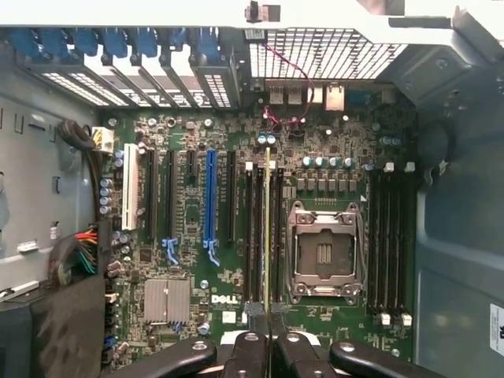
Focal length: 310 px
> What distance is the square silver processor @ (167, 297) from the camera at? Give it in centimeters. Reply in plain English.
I'd say 31.1 cm.
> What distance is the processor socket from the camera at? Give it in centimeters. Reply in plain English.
I'd say 31.2 cm.
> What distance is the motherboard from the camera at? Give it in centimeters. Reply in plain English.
I'd say 31.8 cm.
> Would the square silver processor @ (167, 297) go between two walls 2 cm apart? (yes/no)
No
